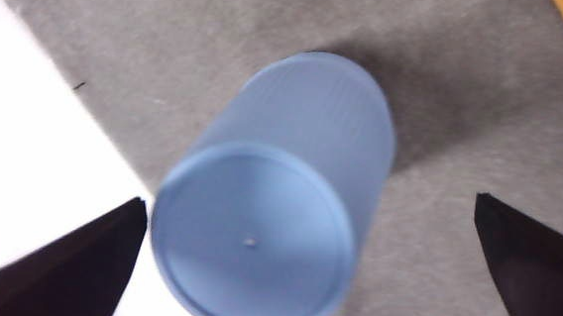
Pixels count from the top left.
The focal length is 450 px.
Q1. What's the camera's distance to the cupholder located at (292, 134)?
A1. 12.7 centimetres.

Q2. The cupholder located at (292, 134): does the gripper go up or down in its camera picture to point straight at it?
A2. Up.

